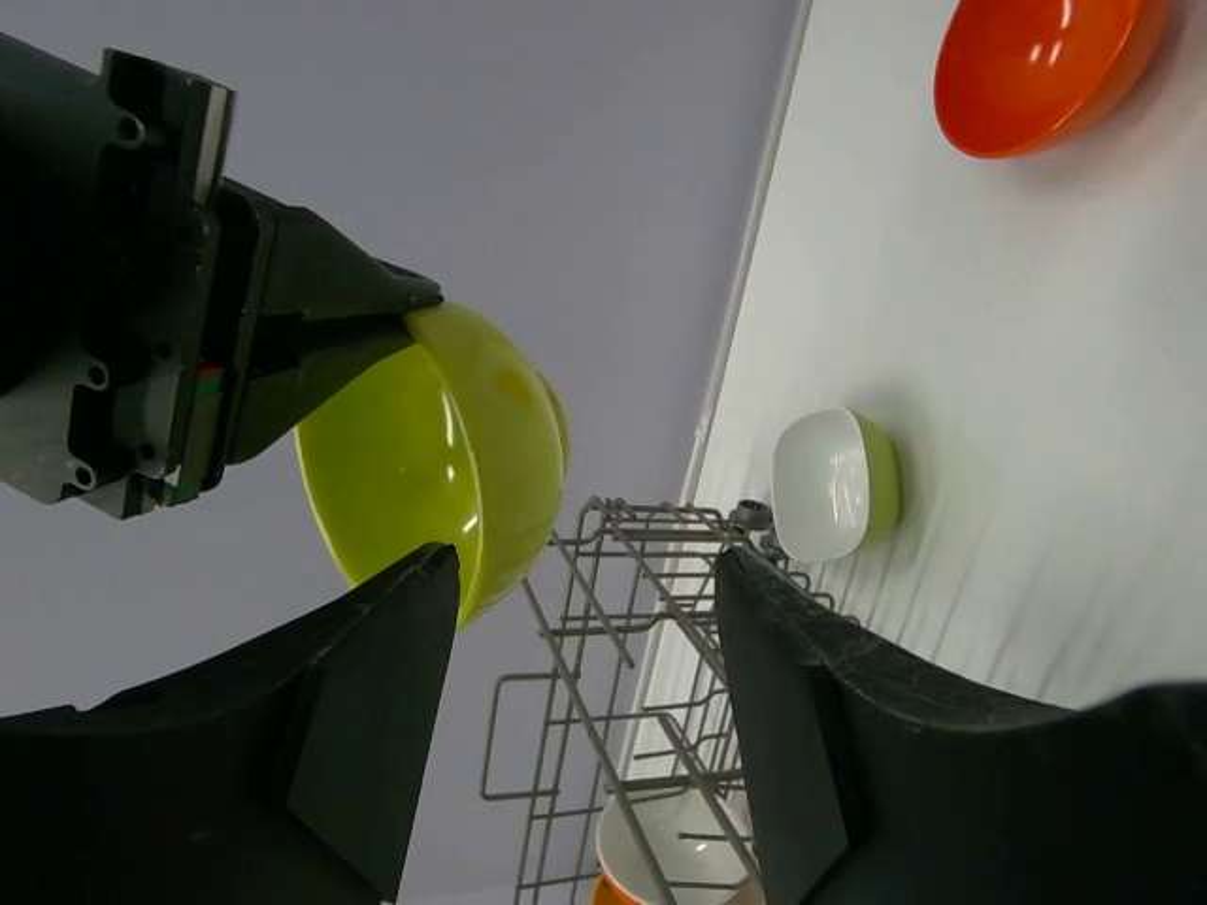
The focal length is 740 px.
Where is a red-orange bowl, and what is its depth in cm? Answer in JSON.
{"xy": [1047, 66], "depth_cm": 37.2}
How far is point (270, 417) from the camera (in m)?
0.159
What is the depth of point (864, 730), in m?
0.060
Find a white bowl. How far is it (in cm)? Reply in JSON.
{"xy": [830, 481], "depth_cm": 53.1}
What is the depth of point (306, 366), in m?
0.162
